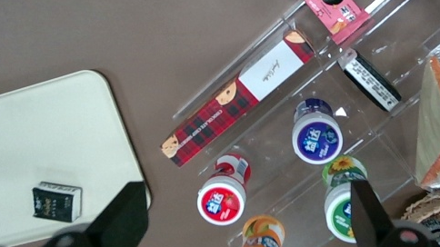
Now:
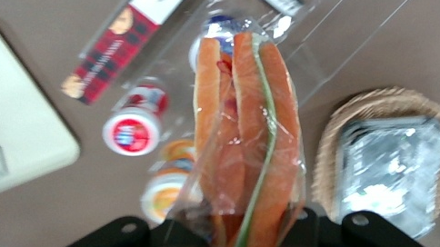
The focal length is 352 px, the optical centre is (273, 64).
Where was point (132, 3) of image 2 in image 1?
[239, 78]
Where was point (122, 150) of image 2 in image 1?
[208, 217]
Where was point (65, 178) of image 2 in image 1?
hidden
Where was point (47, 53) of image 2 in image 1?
[144, 109]
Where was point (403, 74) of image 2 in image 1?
out of view
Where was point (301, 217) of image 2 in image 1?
on the gripper
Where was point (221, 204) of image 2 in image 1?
moved
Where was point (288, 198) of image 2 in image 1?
moved
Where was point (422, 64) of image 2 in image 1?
out of view
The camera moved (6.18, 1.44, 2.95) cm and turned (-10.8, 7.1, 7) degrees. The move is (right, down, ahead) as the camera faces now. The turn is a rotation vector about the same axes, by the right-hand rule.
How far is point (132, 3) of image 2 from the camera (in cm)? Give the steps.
Same point in image 1: (239, 78)
Lens distortion: small
With the camera's turn undone = (239, 78) rotated by (10.8, -7.1, -7) degrees = (192, 18)
Parallax in x = 192 - 132 = 60 px
Pixels from centre = 192 - 273 = -81 px
Depth = (focal length * move right - pixels from centre * move ahead) / parallax = (352 * 6.18 - (-81) * 2.95) / 60 = (2175.36 - (-238.95)) / 60 = 2414.31 / 60 = 40.2 cm
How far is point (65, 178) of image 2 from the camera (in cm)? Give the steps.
Same point in image 1: hidden, so can't triangulate
Depth ≈ 59.9 cm
